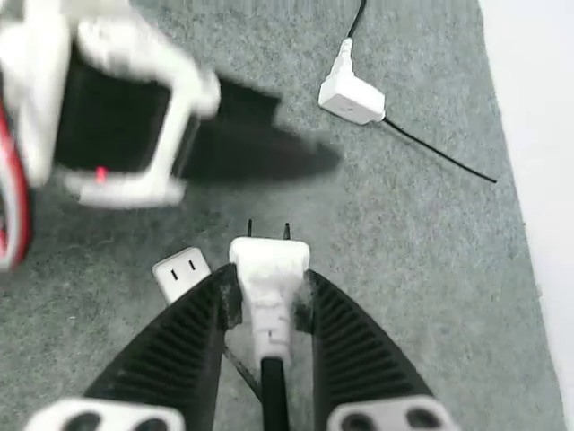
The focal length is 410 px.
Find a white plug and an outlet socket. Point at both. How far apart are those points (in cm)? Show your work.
White plug: pixel (270, 259), depth ~ 12.5 cm
Outlet socket: pixel (182, 272), depth ~ 27.1 cm
Gap in the image plane ~ 6.8 cm
Depth gap = 27.1 - 12.5 = 14.6 cm
Distance = sqrt(gap in the image plane**2 + depth gap**2) = sqrt(6.8**2 + 14.6**2) = 16.1 cm
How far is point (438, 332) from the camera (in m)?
0.362
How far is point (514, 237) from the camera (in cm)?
42.7
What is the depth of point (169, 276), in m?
0.266
